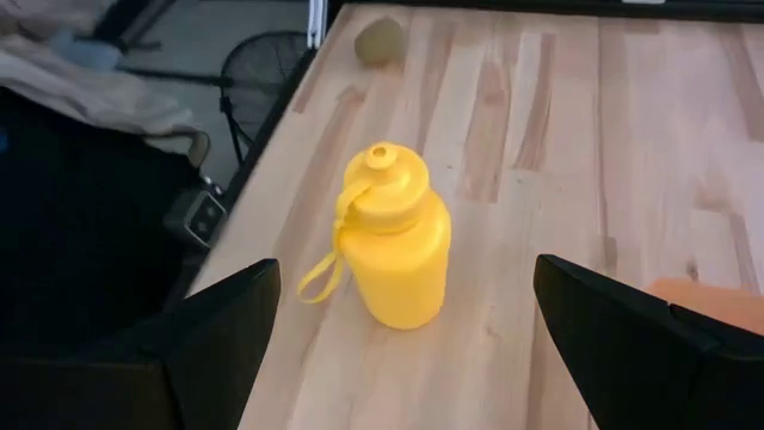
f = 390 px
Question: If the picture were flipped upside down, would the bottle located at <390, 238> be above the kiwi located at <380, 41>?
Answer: Yes

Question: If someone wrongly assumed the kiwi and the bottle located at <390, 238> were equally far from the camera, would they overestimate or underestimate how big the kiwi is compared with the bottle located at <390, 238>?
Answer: Underestimate

